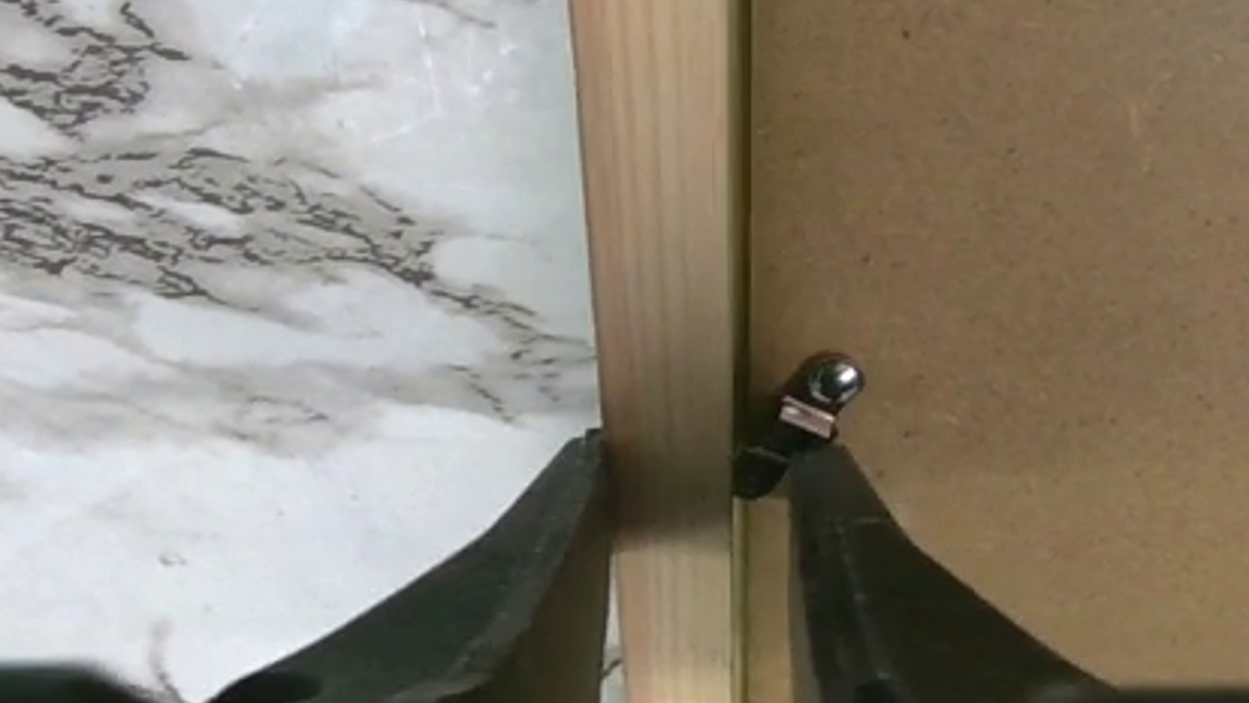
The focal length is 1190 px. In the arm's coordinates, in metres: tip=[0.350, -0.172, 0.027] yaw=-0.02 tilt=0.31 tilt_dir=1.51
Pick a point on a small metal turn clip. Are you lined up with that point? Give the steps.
Small metal turn clip: at (828, 384)
Spot straight below the gripper: (714, 474)
Gap right in the picture ≈ 0.014 m
Gap up in the picture ≈ 0.014 m
Picture right, in the arm's axes = (cos(yaw), sin(yaw)) = (cos(-0.02), sin(-0.02)) = (1.000, -0.020)
Picture up, in the arm's axes = (-sin(yaw), cos(yaw)) = (0.020, 1.000)
Move = gap right * picture right + gap up * picture up = 0.014 * (1.000, -0.020) + 0.014 * (0.020, 1.000) = (0.014, 0.014) m
Target = tip + move = (0.350, -0.172) + (0.014, 0.014) = (0.364, -0.158) m
Length of the move = sqrt(0.014^2 + 0.014^2) = 0.01980 m
Lined up (within 0.02 m)? 0.01980 < 0.02, so yes
